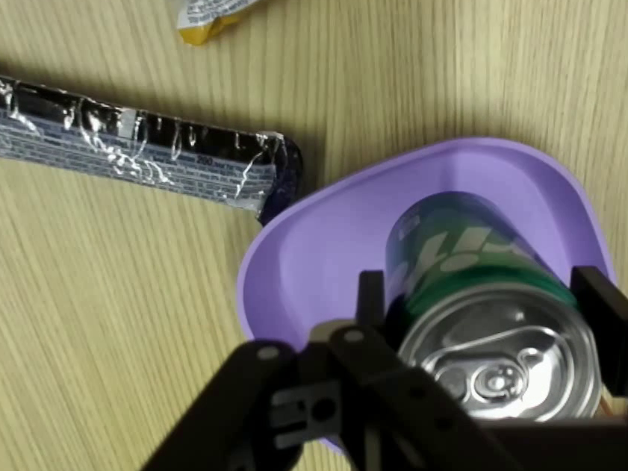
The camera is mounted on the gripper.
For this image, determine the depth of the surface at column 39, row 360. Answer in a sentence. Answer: I'd estimate 0.342 metres.
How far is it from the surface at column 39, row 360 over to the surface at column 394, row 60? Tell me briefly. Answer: Close to 0.267 metres.
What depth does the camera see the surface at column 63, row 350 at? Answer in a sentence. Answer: It's roughly 0.337 metres from the lens.
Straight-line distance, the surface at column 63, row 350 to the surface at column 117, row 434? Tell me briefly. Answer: Best guess: 0.069 metres.
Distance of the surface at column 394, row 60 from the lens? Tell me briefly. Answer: 0.249 metres.
